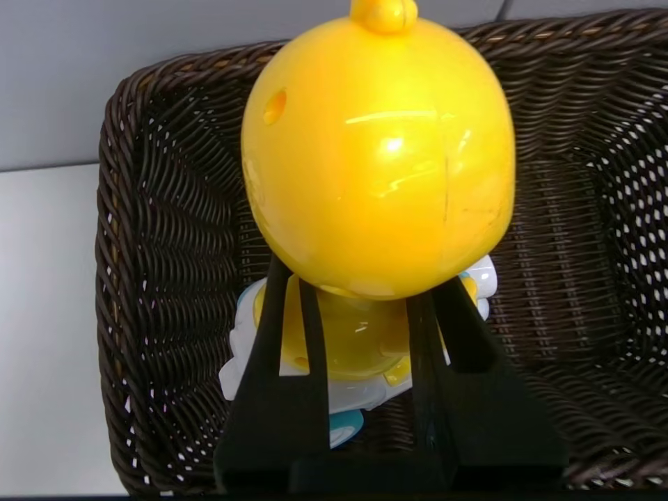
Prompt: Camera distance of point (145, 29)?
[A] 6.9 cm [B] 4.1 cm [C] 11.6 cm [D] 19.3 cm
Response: [D]

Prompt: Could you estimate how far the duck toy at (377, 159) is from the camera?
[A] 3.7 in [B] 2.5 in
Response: [A]

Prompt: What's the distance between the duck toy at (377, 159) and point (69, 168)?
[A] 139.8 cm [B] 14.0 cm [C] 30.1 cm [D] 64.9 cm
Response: [C]

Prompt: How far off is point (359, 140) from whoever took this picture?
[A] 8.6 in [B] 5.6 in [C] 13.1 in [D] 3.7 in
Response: [D]

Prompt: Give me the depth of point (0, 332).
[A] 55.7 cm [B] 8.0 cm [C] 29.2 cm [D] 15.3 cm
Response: [C]

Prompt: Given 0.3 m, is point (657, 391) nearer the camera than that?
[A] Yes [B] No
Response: [A]

